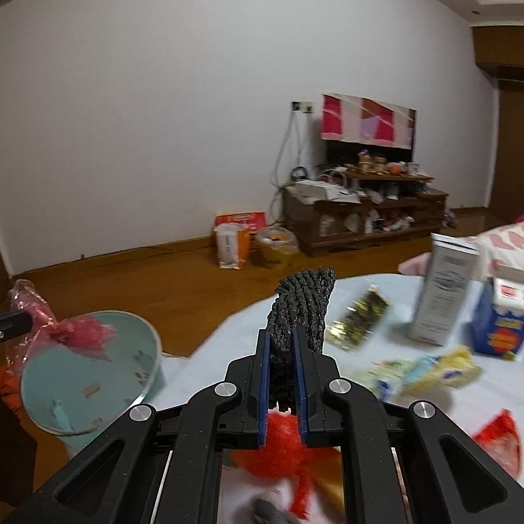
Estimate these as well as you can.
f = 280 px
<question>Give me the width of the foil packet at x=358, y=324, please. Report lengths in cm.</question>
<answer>4.4 centimetres</answer>
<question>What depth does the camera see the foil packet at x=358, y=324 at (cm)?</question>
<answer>31.5 centimetres</answer>
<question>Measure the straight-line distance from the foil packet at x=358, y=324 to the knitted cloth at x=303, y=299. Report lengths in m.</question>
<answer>0.201 metres</answer>
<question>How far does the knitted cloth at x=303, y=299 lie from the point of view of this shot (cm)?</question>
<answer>14.1 centimetres</answer>
